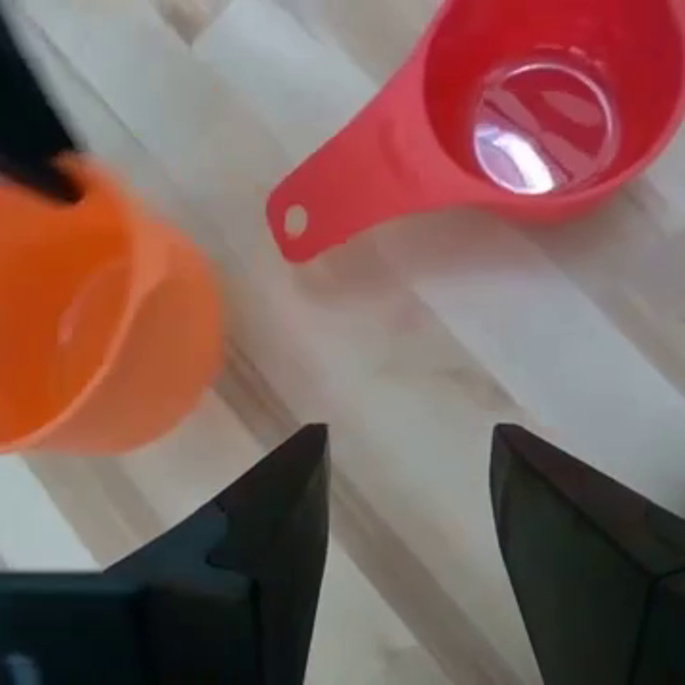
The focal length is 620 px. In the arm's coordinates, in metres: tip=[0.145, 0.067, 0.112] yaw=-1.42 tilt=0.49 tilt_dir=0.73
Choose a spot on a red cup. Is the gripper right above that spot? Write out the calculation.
Red cup: pixel (547, 115)
Spot straight below the gripper: (478, 414)
Offset right in the picture ~ 0.025 m
Offset up in the picture ~ 0.109 m
Picture right, in the arm's axes = (cos(yaw), sin(yaw)) = (cos(-1.42), sin(-1.42)) = (0.150, -0.989)
Picture up, in the arm's axes = (-sin(yaw), cos(yaw)) = (0.989, 0.150)
Move = offset right * picture right + offset up * picture up = 0.025 * (0.150, -0.989) + 0.109 * (0.989, 0.150) = (0.112, -0.008) m
Target = tip + move = (0.145, 0.067) + (0.112, -0.008) = (0.257, 0.059) m
Distance to move = sqrt(0.112**2 + (-0.008)**2) = 0.112 m
Lined up (within 0.02 m)? 0.112 >= 0.02, so no
